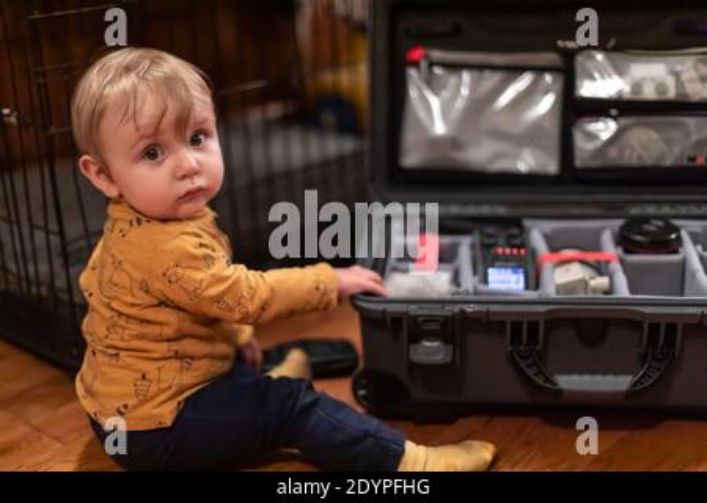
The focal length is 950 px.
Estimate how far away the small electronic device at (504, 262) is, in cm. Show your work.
Edges: (503, 227), (503, 291)
Physical size ≈ 8.8 cm
Apparent size = 291 - 227 = 64 px
Distance = focal length · physical size / apparent size = 950 · 8.8 / 64 = 130.6 cm
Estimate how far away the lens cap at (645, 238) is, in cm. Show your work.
Edges: (617, 236), (681, 236)
Physical size ≈ 8.7 cm
Apparent size = 681 - 617 = 64 px
Distance = focal length · physical size / apparent size = 950 · 8.7 / 64 = 129.1 cm
